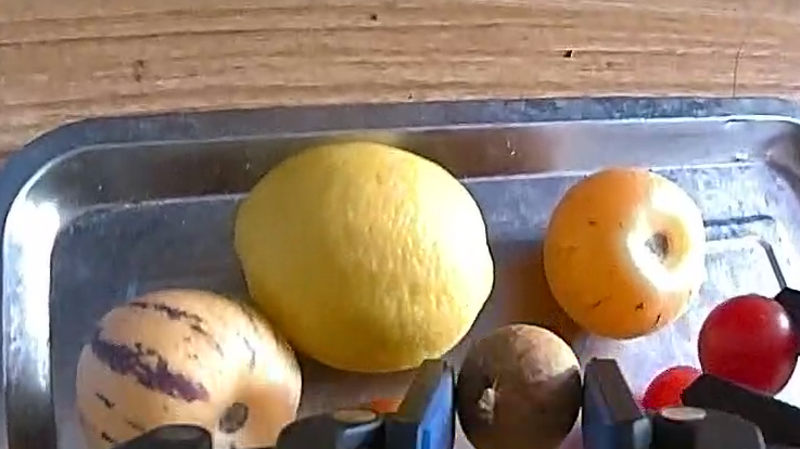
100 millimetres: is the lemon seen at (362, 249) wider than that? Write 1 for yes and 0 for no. 0
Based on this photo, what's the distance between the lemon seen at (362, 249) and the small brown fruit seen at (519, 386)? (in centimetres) 5.5 centimetres
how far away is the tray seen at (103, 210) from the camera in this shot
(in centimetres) 21.0 centimetres
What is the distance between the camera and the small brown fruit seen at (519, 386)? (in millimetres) 141 millimetres
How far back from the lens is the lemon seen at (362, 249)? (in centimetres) 17.7 centimetres
